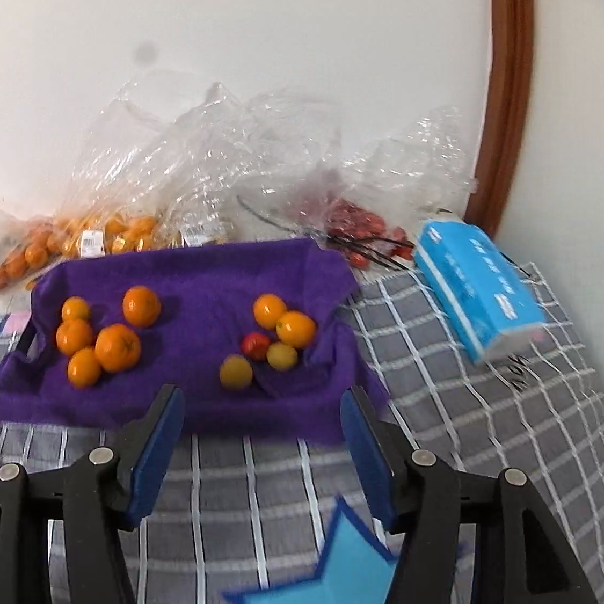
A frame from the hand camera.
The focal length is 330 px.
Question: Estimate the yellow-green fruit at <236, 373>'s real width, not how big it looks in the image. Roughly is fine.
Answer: Looks like 3 cm.

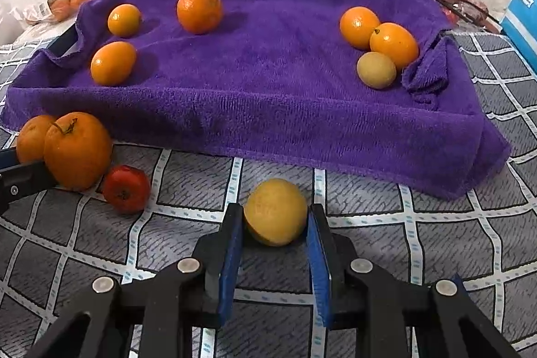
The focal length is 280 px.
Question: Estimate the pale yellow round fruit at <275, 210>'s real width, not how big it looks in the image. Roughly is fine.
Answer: Looks like 3 cm.

